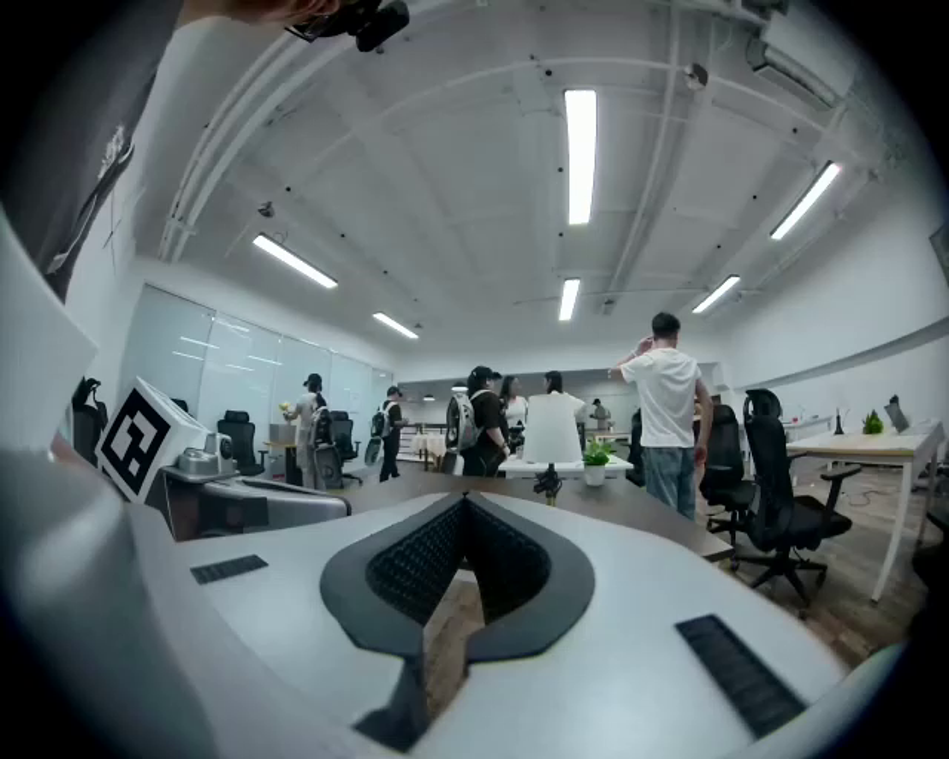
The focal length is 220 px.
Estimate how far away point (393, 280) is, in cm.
389.9
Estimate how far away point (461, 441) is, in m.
1.63
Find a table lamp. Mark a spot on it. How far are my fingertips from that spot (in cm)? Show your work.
Where the fingertips would meet: at (460, 484), depth ≈ 10.7 cm
Table lamp: at (555, 439), depth ≈ 50.6 cm
Forward = object depth − fingertip depth = 50.6 − 10.7 = 39.9 cm
Right of the fingertips ≈ 20.0 cm
Down from the fingertips ≈ 9.2 cm
Straight-line distance = √(forward² + right² + down²) = √(39.9² + 20.0² + 9.2²) = 45.6 cm
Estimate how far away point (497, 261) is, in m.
3.34
